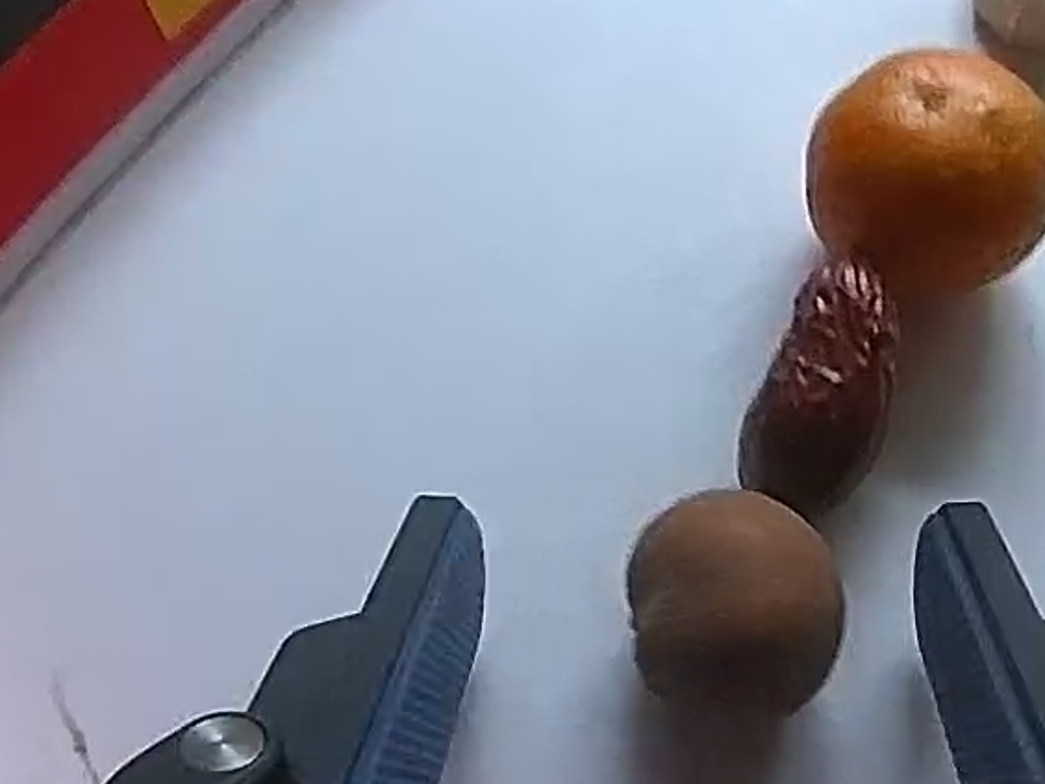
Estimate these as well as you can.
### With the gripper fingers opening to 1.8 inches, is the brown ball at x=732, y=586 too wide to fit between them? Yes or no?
no

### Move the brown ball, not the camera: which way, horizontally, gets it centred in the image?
left

